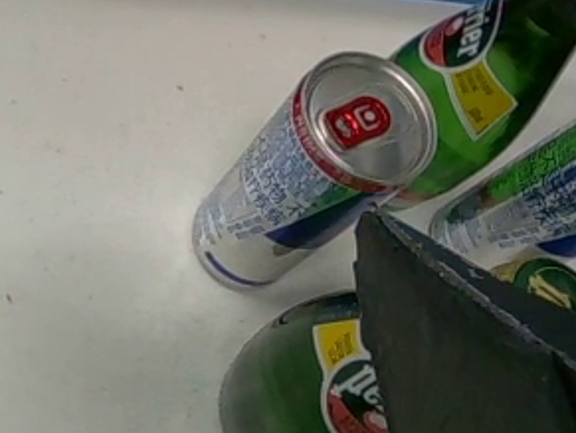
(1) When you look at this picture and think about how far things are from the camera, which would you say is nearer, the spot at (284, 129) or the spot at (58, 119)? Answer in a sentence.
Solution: The spot at (284, 129) is in front.
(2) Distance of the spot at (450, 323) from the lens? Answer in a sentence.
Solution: The camera is 108 mm from the spot at (450, 323).
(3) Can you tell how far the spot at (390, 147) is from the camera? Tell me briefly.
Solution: Depth: 274 mm.
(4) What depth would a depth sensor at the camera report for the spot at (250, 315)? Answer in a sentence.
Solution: The camera is 374 mm from the spot at (250, 315).
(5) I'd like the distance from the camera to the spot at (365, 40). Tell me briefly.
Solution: Somewhere near 464 mm.
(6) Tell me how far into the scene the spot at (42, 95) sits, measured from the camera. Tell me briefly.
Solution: About 372 mm from the camera.
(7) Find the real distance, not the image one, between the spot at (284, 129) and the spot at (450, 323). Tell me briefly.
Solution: Straight line: 175 mm.
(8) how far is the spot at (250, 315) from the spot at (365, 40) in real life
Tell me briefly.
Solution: About 187 mm, straight-line.
